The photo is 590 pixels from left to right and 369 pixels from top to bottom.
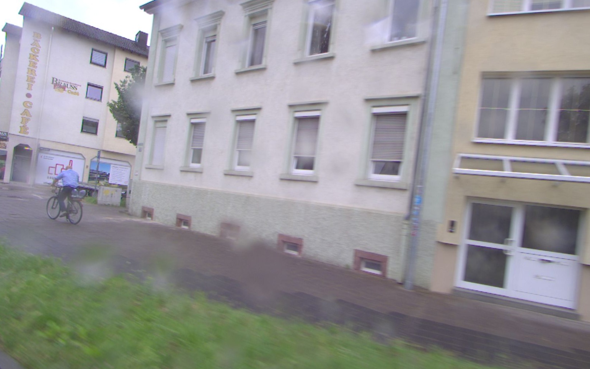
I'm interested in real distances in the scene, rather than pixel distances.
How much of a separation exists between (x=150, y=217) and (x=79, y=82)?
71.5ft

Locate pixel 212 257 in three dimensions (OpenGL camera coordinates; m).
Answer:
(-1.89, -1.63, -8.76)

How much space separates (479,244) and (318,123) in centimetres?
536

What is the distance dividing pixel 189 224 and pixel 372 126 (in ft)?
25.8

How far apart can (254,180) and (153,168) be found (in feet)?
20.0

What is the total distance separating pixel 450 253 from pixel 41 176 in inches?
1293

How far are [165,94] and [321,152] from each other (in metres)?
8.76

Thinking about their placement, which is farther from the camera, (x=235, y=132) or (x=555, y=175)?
(x=235, y=132)

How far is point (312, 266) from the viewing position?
918cm

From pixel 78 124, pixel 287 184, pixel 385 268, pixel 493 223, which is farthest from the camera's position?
pixel 78 124

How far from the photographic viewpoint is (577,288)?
7114mm

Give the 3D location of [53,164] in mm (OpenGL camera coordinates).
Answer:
(-19358, 1496, -31334)

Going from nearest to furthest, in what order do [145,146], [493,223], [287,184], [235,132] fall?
[493,223]
[287,184]
[235,132]
[145,146]

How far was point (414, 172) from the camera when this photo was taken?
28.6ft

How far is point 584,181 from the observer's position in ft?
20.5

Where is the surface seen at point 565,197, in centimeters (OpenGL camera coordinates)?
(533, -25, -720)

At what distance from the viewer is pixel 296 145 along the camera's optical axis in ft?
37.4

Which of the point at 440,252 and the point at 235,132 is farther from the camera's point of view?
the point at 235,132

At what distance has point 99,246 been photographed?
335 inches

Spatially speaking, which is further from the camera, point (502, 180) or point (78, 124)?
point (78, 124)

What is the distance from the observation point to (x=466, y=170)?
26.1 ft

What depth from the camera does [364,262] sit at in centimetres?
942

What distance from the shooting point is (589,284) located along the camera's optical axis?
6.97 m
